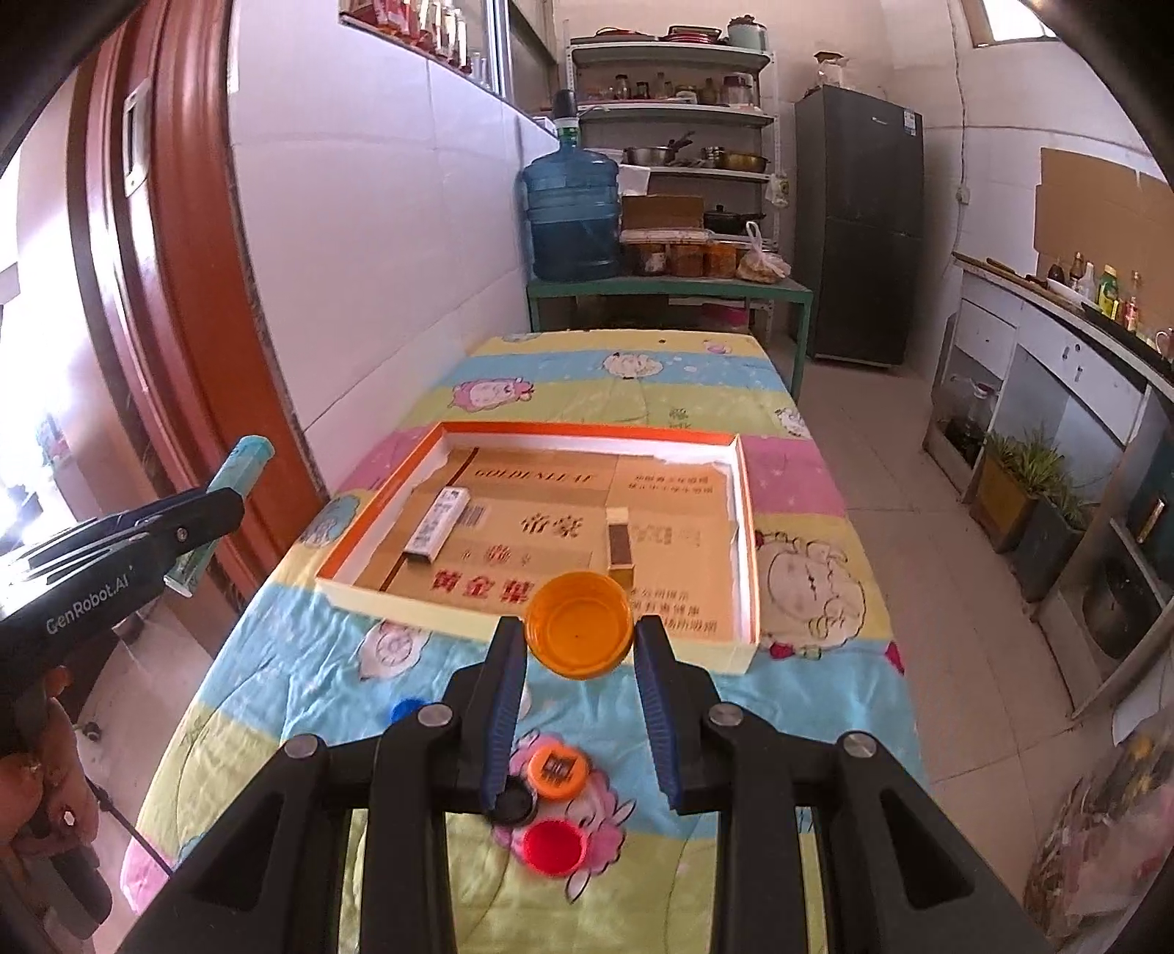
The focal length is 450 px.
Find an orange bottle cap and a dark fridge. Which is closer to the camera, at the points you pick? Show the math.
Orange bottle cap: pixel (580, 614), depth ≈ 12.2 cm
Dark fridge: pixel (833, 266), depth ≈ 167.3 cm
Depths: 12.2 < 167.3
Closer to the camera: orange bottle cap
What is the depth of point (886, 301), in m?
1.713
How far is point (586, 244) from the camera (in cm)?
110.7
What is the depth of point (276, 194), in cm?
26.6
